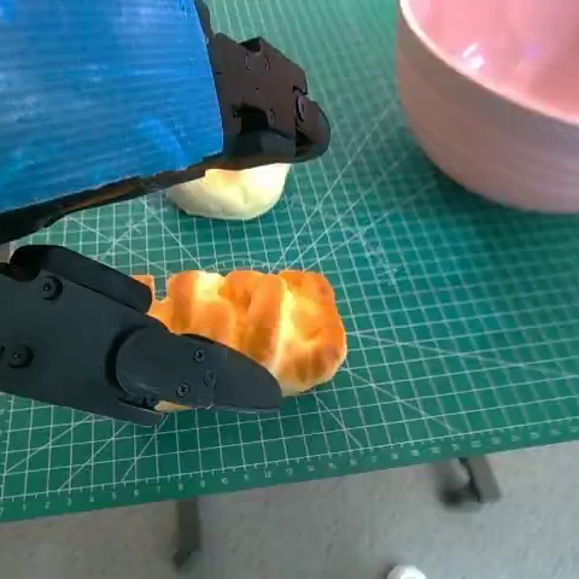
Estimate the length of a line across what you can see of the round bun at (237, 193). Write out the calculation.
True span ≈ 6.8 cm
Edge pixels: (169, 200), (283, 189)
Span in pixels = √((283 − 169)² + (200 − 189)²) = 115 px
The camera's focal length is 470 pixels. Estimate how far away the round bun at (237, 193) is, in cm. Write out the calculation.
Distance = focal length × true span / span in pixels = 470 × 6.8 / 115 = 27.8 cm
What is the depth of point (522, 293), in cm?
26.1
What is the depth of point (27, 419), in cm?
22.3
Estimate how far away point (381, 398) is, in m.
0.229
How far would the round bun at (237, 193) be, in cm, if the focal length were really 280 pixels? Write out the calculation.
Distance = focal length × true span / span in pixels = 280 × 6.8 / 115 = 16.6 cm
